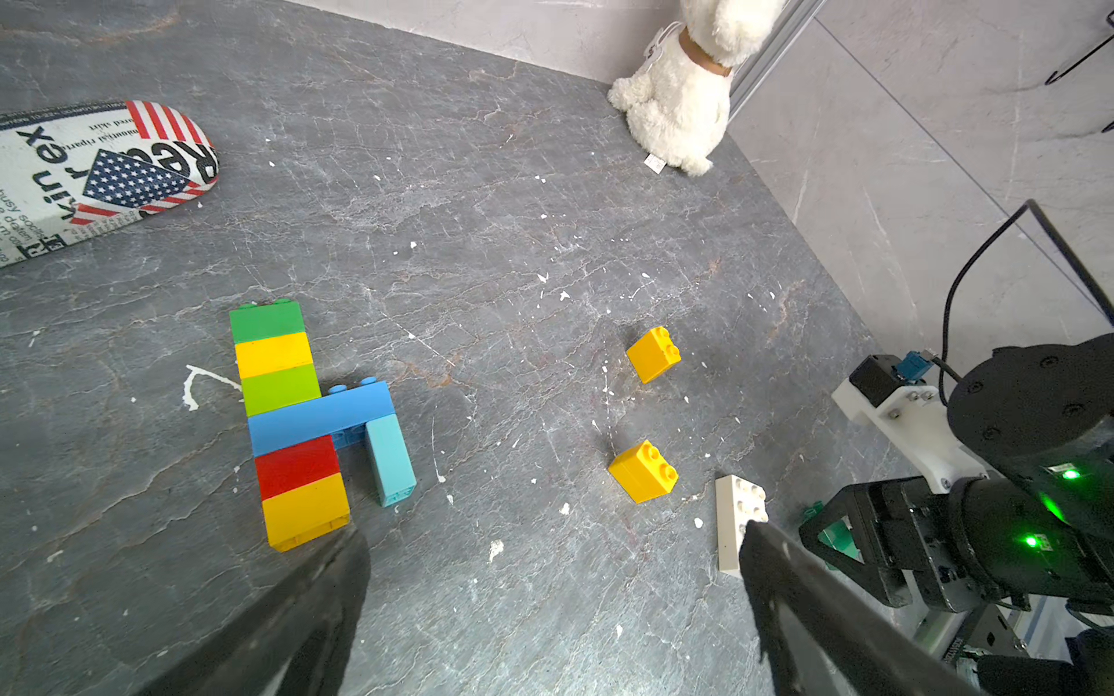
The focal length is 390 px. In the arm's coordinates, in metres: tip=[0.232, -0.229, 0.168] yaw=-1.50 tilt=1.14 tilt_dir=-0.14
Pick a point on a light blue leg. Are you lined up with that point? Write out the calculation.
Light blue leg: pixel (390, 462)
Going straight down, the gripper lands at: (440, 596)
Offset right in the image ≈ -0.040 m
Offset up in the image ≈ 0.053 m
Image right, in the arm's axes = (cos(yaw), sin(yaw)) = (cos(-1.50), sin(-1.50)) = (0.071, -0.997)
Image up, in the arm's axes = (-sin(yaw), cos(yaw)) = (0.997, 0.071)
Move = offset right · image right + offset up · image up = -0.040 · (0.071, -0.997) + 0.053 · (0.997, 0.071) = (0.050, 0.044) m
New position = tip + move = (0.232, -0.229) + (0.050, 0.044) = (0.282, -0.185) m
Distance to move = √(0.050² + 0.044²) = 0.067 m
Lined up (within 0.02 m)? 0.067 ≥ 0.02, so no
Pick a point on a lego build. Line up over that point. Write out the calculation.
Lego build: pixel (320, 421)
Going straight down, the gripper lands at: (440, 596)
Offset right in the image ≈ -0.077 m
Offset up in the image ≈ 0.067 m
Image right, in the arm's axes = (cos(yaw), sin(yaw)) = (cos(-1.50), sin(-1.50)) = (0.071, -0.997)
Image up, in the arm's axes = (-sin(yaw), cos(yaw)) = (0.997, 0.071)
Move = offset right · image right + offset up · image up = -0.077 · (0.071, -0.997) + 0.067 · (0.997, 0.071) = (0.061, 0.082) m
New position = tip + move = (0.232, -0.229) + (0.061, 0.082) = (0.293, -0.147) m
Distance to move = √(0.061² + 0.082²) = 0.102 m
Lined up before moving (within 0.02 m)? 0.102 ≥ 0.02, so no
